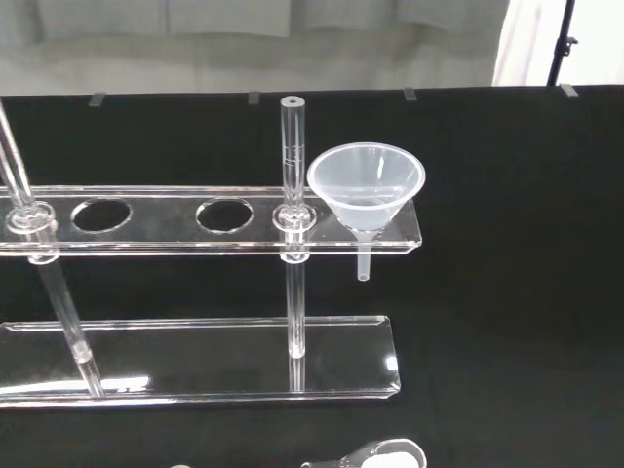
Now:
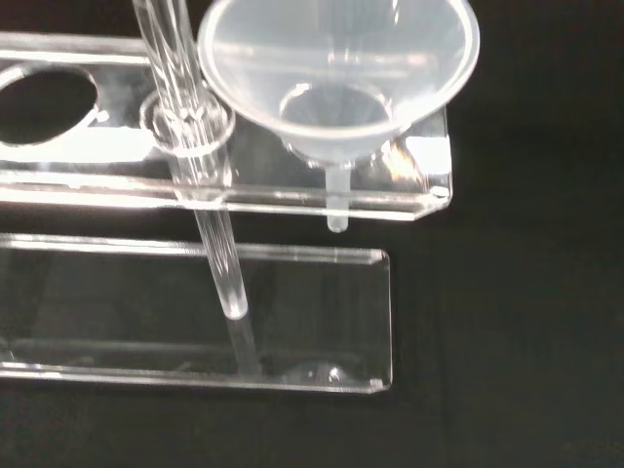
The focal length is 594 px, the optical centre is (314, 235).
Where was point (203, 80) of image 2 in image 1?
[301, 198]
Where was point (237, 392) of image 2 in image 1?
[302, 401]
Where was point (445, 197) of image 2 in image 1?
[416, 242]
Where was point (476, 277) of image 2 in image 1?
[445, 329]
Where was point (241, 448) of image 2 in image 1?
[309, 432]
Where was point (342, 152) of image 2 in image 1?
[368, 221]
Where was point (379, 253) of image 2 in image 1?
[382, 317]
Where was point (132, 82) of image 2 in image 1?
[266, 203]
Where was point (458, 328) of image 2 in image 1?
[437, 358]
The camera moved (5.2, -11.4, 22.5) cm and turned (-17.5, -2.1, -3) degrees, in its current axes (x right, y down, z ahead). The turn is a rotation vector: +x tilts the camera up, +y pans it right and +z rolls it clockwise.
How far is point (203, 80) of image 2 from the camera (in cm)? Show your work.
Match in image 1: (301, 198)
Lens distortion: small
With the camera's turn undone = (301, 198) rotated by (17.5, 2.1, 3) degrees = (330, 6)
Disparity in x = 330 - 203 = 127 px
Pixels from centre = 330 - 314 = 16 px
Depth = (focal length · move right - pixels from centre · move ahead) / disparity = (594 · 5.2 - 16 · 22.5) / 127 = (3088.8 - 360) / 127 = 2728.8 / 127 = 21.5 cm
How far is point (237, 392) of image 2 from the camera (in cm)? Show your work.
Match in image 1: (302, 401)
Lens distortion: small
With the camera's turn undone = (302, 401) rotated by (17.5, 2.1, 3) degrees = (320, 215)
Disparity in y = 215 - 392 = -177 px
Pixels from centre = 215 - 235 = -20 px
Depth = (focal length · move down - pixels from centre · move ahead) / disparity = (594 · (-11.4) - (-20) · 22.5) / (-177) = (-6771.6 - (-450)) / (-177) = -6321.6 / (-177) = 35.7 cm
